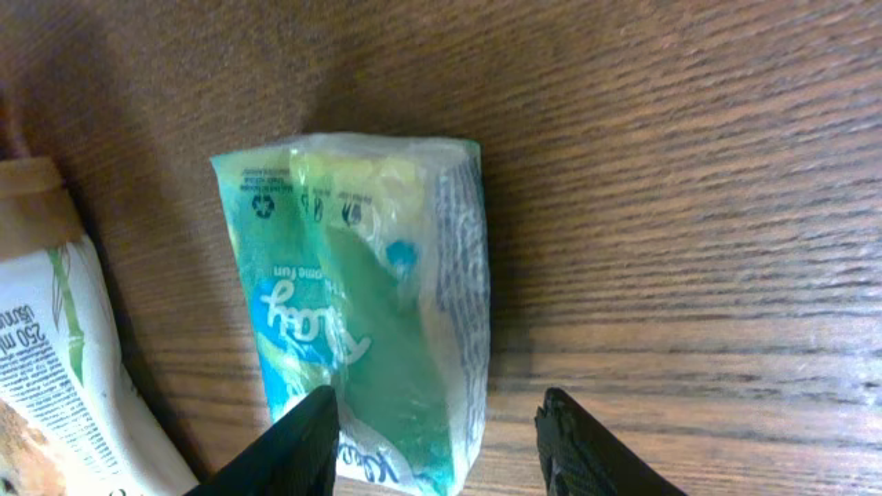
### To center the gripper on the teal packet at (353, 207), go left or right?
left

